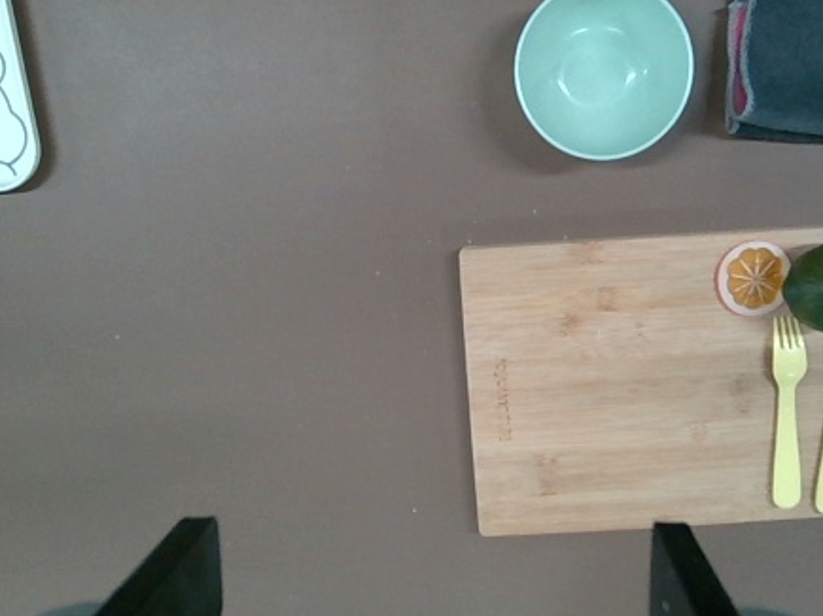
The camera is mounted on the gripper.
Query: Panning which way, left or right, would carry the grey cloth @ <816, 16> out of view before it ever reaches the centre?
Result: Left.
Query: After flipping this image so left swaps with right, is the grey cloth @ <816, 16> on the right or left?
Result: Left.
